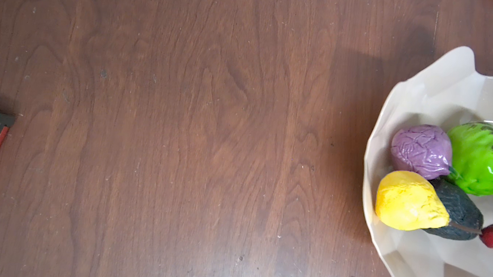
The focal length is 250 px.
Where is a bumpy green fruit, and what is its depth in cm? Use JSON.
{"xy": [490, 165], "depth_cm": 24.2}
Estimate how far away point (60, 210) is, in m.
0.22
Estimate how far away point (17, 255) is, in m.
0.21
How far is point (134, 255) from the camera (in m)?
0.23
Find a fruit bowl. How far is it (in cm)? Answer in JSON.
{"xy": [449, 272], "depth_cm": 27.3}
